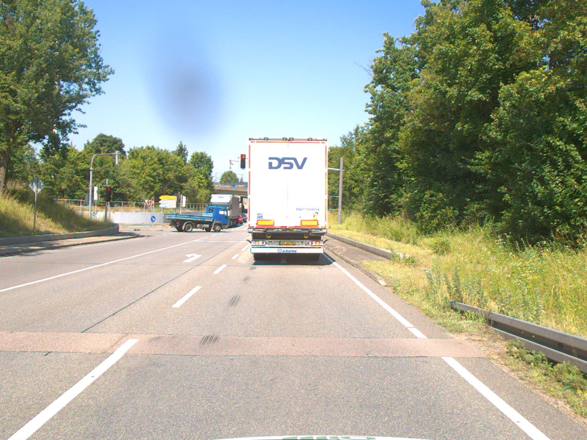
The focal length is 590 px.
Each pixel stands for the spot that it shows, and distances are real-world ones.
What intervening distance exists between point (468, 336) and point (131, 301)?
5.85 metres

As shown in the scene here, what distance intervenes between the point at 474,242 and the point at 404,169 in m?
16.8

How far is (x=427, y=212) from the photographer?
2449 cm

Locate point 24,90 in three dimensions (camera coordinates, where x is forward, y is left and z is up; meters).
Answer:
(30.66, 13.89, 6.39)

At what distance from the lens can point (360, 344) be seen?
23.8 feet

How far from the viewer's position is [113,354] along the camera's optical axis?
6480mm

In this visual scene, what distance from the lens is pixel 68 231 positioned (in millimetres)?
34255

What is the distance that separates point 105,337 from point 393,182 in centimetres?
3051

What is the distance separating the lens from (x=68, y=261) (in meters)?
19.3

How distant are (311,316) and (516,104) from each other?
1303 cm

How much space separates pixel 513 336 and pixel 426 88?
20.3 metres

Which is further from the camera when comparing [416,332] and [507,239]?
[507,239]

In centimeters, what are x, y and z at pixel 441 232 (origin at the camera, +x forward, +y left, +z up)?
(2410, -601, -49)

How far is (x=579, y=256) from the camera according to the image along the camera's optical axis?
1314 cm

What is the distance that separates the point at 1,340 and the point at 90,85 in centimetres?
3175

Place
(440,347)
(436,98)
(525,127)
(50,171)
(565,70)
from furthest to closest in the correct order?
(50,171)
(436,98)
(525,127)
(565,70)
(440,347)

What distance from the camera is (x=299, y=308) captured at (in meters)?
9.97

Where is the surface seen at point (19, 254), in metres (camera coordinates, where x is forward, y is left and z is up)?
(21.69, 9.99, -1.21)

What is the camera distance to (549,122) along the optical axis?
15.9m

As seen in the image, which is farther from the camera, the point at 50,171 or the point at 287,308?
the point at 50,171

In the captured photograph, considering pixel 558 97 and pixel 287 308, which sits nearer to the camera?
pixel 287 308

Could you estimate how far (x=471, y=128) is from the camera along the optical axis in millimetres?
21396

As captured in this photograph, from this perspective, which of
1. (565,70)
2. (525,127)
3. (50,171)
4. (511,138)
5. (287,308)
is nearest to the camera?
(287,308)
